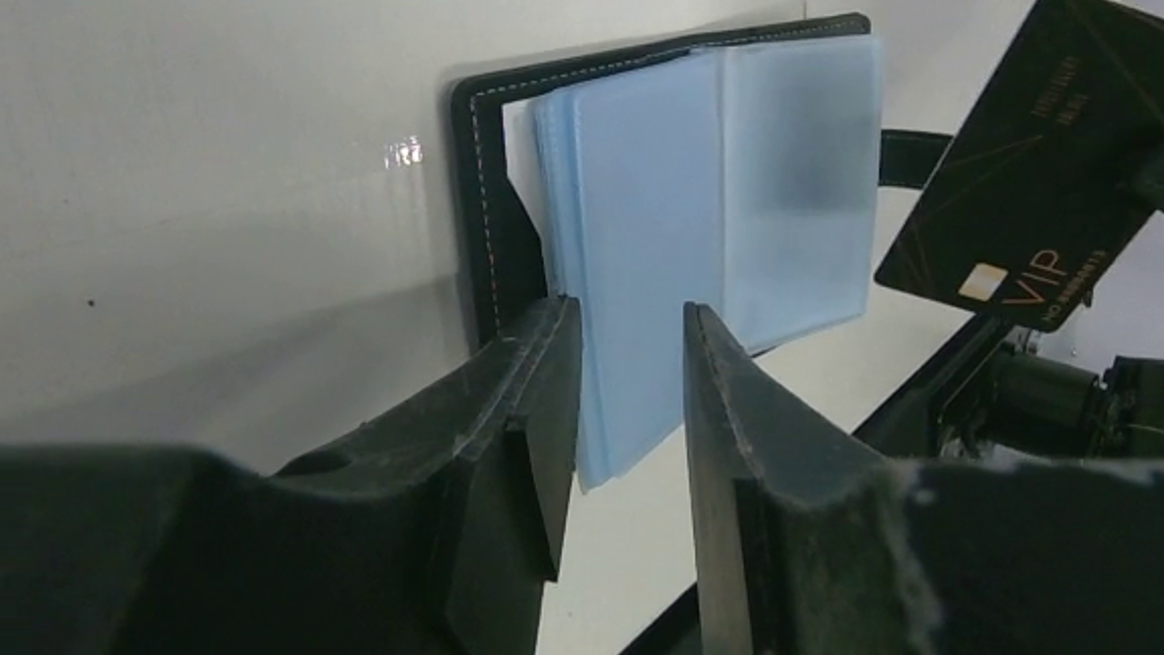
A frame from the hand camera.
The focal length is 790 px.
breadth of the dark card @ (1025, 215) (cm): 5.1
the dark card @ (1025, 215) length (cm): 8.5
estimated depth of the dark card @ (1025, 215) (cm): 20.3
